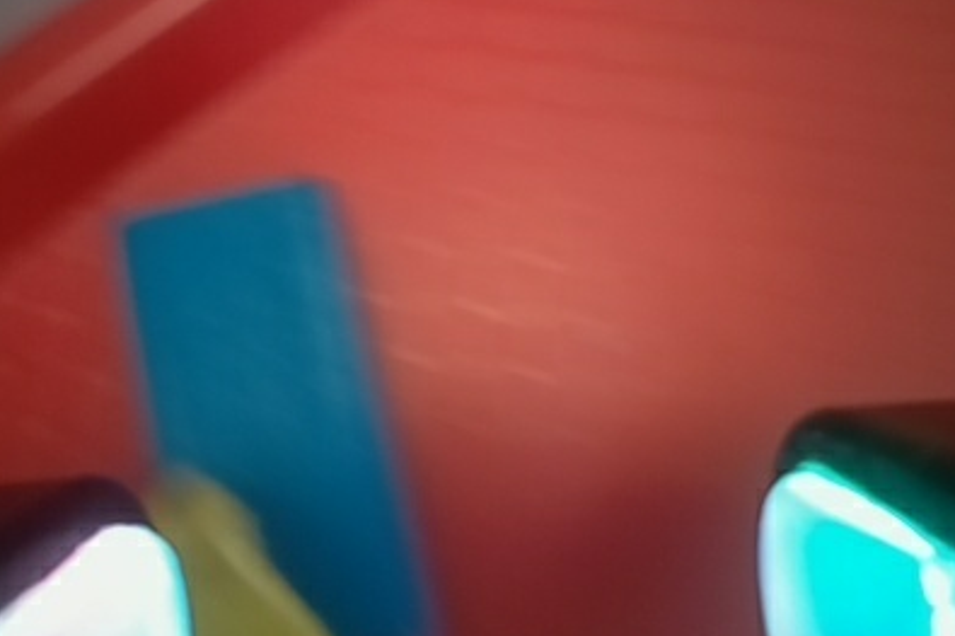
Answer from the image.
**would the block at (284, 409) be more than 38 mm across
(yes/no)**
No.

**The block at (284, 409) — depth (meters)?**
Somewhere near 0.105 m.

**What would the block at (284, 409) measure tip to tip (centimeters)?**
Probably 5.5 cm.

